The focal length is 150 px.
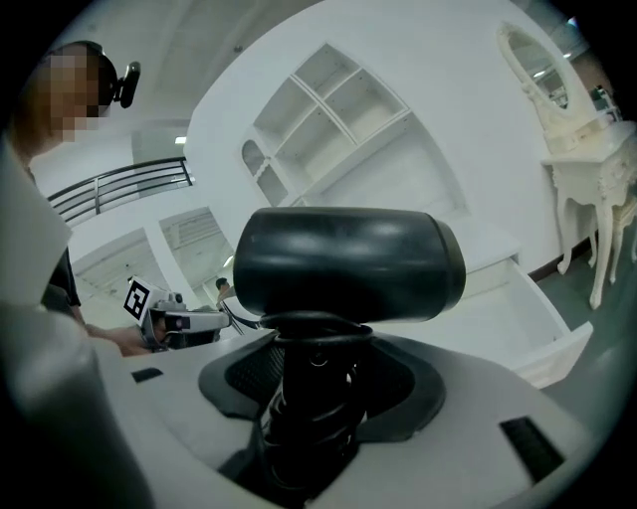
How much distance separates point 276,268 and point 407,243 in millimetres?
73

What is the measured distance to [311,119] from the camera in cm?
65.7

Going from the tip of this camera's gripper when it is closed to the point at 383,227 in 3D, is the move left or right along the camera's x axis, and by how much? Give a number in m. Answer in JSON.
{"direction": "right", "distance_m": 0.043}

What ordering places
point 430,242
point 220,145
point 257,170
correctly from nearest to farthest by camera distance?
point 430,242
point 257,170
point 220,145

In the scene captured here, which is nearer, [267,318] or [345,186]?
[267,318]

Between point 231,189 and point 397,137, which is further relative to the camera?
point 231,189

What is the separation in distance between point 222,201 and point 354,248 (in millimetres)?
2170

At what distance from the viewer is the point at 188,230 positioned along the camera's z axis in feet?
7.13

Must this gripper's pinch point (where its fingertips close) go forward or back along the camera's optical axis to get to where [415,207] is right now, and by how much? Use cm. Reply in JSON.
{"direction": "forward", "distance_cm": 66.5}

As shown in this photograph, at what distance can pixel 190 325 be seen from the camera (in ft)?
0.55

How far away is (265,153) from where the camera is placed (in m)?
0.81

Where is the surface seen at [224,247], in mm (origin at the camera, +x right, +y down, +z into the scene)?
(-2662, -207, 3765)

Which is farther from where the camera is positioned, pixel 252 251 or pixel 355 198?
pixel 355 198

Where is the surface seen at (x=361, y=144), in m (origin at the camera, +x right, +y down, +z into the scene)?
(0.186, -0.494, 0.574)

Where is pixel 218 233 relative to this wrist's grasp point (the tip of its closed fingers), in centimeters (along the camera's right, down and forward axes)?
(-229.2, -53.7, 289.6)

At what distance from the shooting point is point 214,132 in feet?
4.16

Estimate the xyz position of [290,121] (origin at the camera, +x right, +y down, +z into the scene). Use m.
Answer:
(-0.220, -0.971, 0.875)

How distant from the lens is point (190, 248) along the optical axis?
257.8 cm

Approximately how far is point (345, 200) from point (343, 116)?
21.29 inches

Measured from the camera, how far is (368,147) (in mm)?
639

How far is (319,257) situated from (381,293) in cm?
3.9

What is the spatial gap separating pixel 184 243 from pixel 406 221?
3.54 metres

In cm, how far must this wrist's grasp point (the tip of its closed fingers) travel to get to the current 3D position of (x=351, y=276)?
5.6

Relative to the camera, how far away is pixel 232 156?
4.238ft

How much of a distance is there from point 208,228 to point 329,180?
116.33 inches

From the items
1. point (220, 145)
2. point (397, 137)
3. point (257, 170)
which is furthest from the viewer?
point (220, 145)

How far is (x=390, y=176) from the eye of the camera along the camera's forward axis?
0.77 metres
